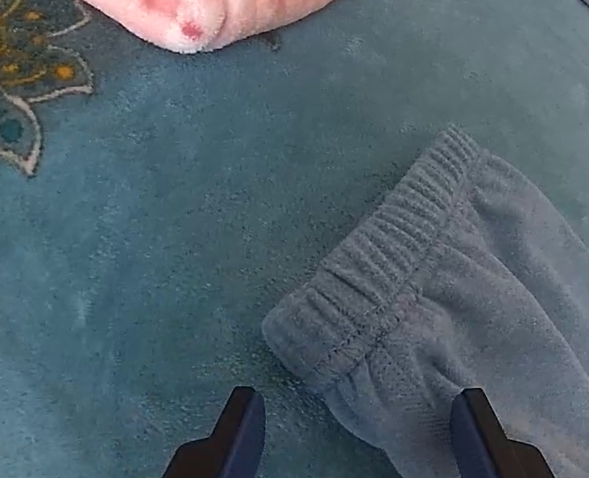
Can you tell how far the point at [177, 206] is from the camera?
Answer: About 0.159 metres.
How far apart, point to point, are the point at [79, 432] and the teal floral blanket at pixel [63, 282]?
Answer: About 0.043 metres.
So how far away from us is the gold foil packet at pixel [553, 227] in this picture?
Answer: Not visible.
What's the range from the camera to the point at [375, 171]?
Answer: About 0.197 metres.
